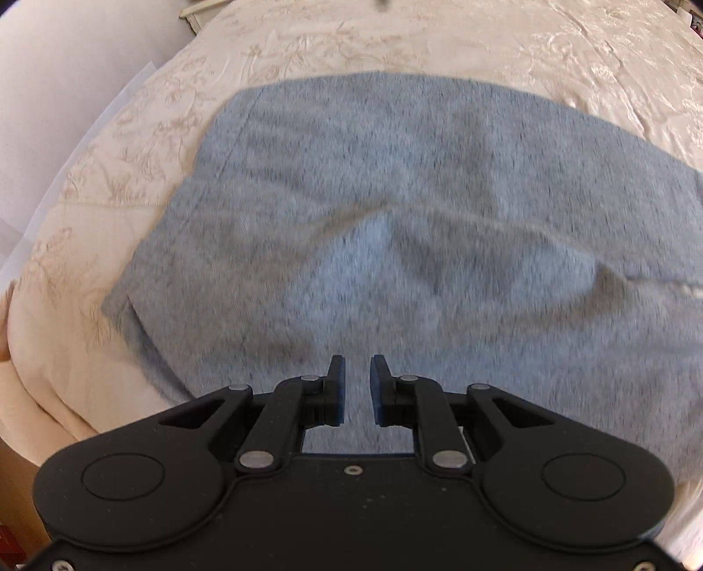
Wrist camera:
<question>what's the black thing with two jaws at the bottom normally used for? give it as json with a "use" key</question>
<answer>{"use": "gripping and picking things up"}</answer>
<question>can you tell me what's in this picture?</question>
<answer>a grey piece of cloth is spread out on a shiny cream patterned cover, with a black gripper in front of it.</answer>
<question>Based on this photo, what's the distance between the spot at (396, 229) and the spot at (445, 35)?</question>
<answer>37.3cm.</answer>
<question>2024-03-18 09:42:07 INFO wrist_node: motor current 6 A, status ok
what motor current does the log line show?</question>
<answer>6 A</answer>
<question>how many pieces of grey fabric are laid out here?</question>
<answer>just one</answer>
